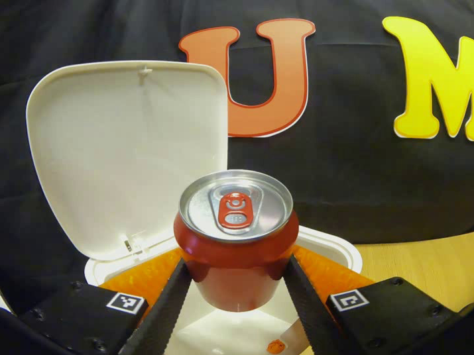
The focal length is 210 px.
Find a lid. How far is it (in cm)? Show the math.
Position in the image: (235, 205)
Endpoints: (179, 205), (292, 205)
Apparent size = 292 − 179 = 113 px
Real size ≈ 5.4 cm
Depth = focal length × real size / apparent size = 210 × 5.4 / 113 = 10.0 cm
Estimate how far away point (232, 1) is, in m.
0.37
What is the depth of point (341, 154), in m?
0.39
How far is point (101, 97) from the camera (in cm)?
12.3
